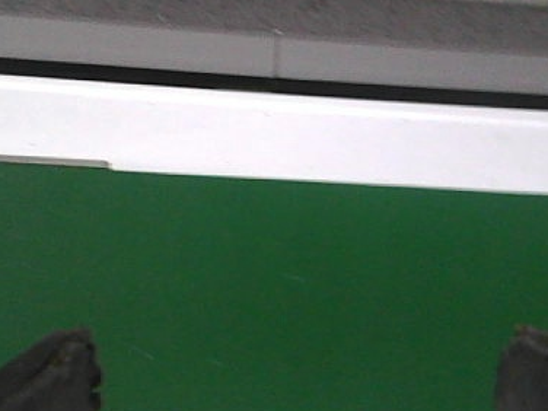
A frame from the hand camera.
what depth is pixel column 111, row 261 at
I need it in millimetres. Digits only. 362
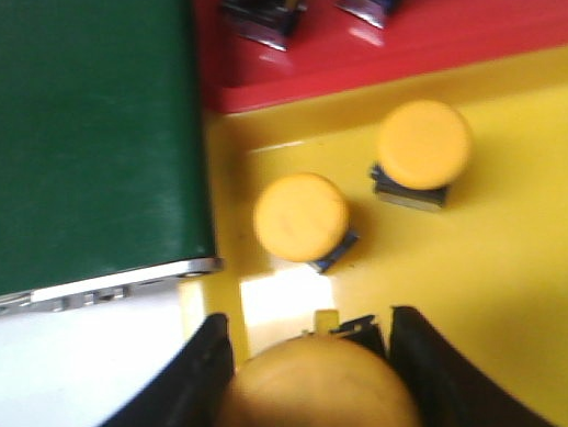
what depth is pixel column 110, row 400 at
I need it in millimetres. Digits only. 302
